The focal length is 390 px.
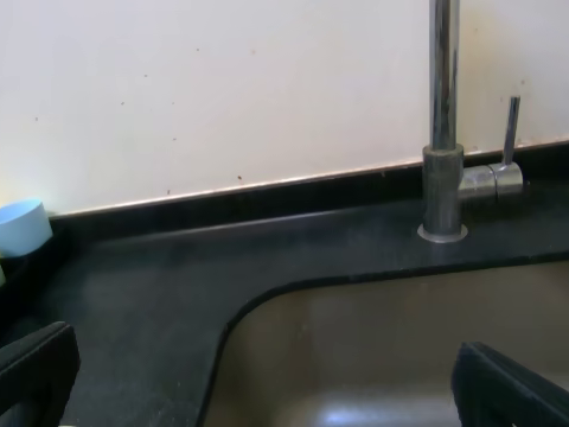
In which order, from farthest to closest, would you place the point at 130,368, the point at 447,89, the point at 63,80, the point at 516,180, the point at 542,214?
the point at 63,80, the point at 542,214, the point at 516,180, the point at 447,89, the point at 130,368

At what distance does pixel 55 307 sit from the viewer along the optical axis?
41.8 cm

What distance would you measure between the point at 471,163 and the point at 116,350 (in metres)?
0.44

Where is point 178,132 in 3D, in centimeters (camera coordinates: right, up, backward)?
(-13.6, 10.4, -48.9)

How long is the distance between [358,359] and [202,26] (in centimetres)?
41.2

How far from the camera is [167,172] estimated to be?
0.51 m

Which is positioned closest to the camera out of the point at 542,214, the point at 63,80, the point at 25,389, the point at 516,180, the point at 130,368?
the point at 25,389

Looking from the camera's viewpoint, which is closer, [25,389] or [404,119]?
[25,389]

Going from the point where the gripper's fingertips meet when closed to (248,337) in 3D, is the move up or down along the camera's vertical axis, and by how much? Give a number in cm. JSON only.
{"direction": "down", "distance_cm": 8.1}

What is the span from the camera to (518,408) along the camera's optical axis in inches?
3.04

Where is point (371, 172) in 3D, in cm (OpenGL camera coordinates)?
(10.8, 5.1, -49.0)

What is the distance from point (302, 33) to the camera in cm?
44.2

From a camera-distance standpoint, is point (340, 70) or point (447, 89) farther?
point (340, 70)

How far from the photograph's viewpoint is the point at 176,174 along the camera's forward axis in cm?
51.3

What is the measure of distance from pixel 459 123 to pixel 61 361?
0.49 metres

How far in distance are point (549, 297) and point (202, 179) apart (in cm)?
40.9

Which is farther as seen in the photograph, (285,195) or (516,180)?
(285,195)

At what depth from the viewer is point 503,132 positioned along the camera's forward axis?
0.48 meters

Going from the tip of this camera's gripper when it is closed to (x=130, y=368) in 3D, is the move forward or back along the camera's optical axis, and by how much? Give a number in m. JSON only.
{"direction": "forward", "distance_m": 0.226}

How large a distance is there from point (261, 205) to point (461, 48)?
296mm

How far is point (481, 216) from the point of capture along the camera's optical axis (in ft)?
1.46

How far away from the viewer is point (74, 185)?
20.63 inches

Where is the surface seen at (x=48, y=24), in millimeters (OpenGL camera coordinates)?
(-278, 222, -441)

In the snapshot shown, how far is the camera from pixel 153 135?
1.614ft

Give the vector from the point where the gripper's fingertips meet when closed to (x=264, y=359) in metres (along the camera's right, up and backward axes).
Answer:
(-0.015, -0.111, -0.288)

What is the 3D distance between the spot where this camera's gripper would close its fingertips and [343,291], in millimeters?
302

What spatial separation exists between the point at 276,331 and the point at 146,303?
0.14 metres
